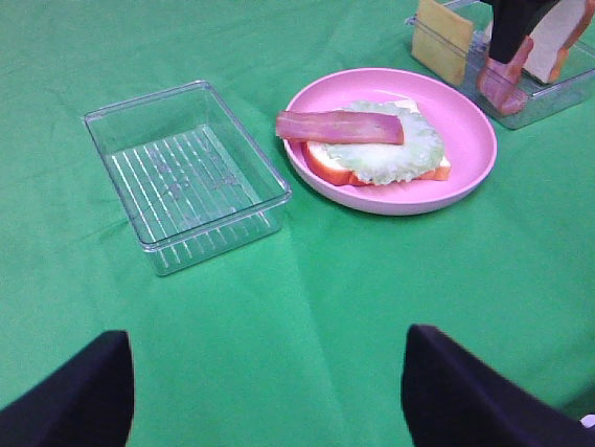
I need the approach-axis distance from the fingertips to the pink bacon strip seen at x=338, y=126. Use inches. 16.2 inches
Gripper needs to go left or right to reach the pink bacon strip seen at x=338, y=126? right
